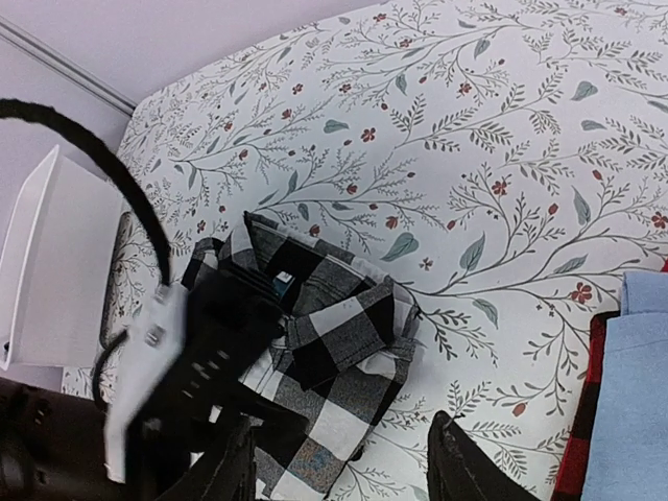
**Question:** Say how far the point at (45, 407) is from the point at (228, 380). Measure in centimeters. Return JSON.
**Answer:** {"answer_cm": 9.3}

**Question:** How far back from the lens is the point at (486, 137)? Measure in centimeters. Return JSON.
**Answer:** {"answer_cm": 28.3}

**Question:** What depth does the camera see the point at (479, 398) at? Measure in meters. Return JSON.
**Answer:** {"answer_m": 0.228}

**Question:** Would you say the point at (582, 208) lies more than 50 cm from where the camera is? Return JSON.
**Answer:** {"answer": false}

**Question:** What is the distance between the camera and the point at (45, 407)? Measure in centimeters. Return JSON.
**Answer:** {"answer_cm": 10.4}

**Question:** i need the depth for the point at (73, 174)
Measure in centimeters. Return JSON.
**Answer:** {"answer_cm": 42.9}

